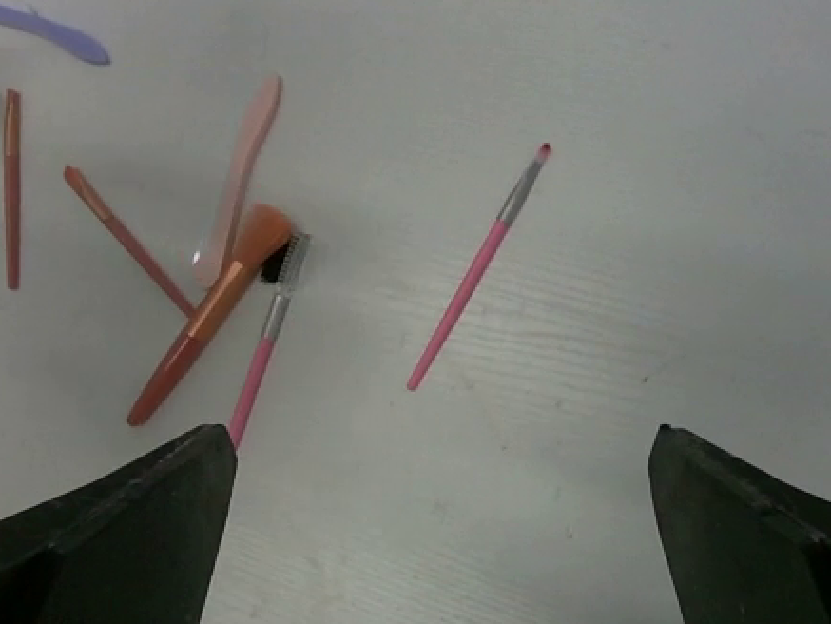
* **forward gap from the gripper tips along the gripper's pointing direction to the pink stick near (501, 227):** 16.0 cm
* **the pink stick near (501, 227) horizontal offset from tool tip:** right by 2.6 cm
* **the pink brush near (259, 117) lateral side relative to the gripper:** left
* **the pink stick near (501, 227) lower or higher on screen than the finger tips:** higher
